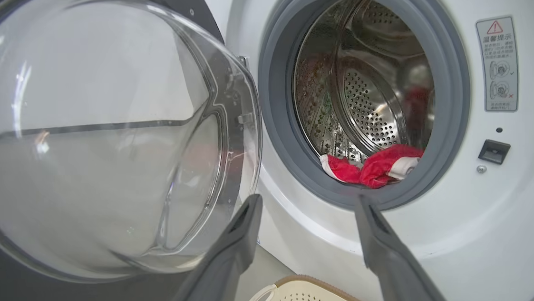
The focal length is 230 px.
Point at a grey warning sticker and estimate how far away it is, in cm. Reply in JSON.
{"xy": [497, 64], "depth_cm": 20.6}
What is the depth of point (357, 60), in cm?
67.3
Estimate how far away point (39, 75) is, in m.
0.158
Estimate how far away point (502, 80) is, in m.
0.209
